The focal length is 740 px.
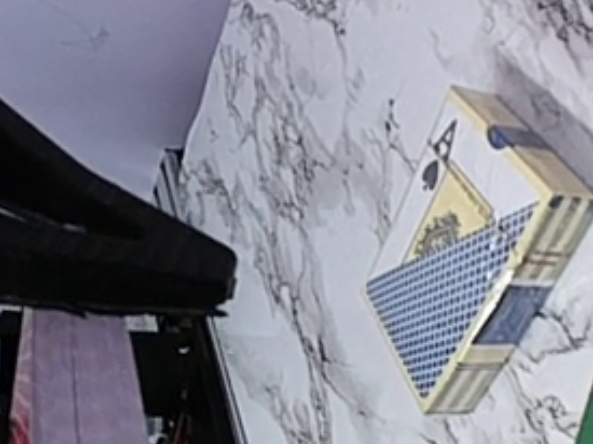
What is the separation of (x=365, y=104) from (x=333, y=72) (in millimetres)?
42

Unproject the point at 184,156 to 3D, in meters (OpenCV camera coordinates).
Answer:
(-0.092, -0.054, 0.603)

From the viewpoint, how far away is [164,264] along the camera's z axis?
0.107m

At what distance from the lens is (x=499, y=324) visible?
0.740 feet

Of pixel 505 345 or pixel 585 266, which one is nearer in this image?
pixel 585 266

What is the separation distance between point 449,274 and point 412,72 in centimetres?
10.3

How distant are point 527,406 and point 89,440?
181 mm

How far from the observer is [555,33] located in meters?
0.228

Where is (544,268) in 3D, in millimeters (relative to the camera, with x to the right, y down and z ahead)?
(75, 14, 216)

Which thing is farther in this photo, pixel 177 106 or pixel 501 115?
pixel 177 106

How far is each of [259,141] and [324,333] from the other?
0.146 meters

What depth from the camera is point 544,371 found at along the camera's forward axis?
222 millimetres

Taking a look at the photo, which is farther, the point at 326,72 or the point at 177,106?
the point at 177,106

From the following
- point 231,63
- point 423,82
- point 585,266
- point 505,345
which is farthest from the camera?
point 231,63

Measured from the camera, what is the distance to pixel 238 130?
19.39 inches

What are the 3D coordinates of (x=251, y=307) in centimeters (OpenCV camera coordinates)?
(-2.7, 5.1, 44.8)

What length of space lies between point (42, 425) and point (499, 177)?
172 millimetres

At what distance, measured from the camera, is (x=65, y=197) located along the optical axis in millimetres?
123

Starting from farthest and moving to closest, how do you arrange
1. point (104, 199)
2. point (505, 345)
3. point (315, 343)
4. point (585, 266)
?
point (315, 343) > point (505, 345) > point (585, 266) > point (104, 199)

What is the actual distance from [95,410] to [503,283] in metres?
0.157

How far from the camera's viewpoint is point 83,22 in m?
0.559

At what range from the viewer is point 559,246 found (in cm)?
21.2

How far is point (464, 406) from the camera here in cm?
24.8
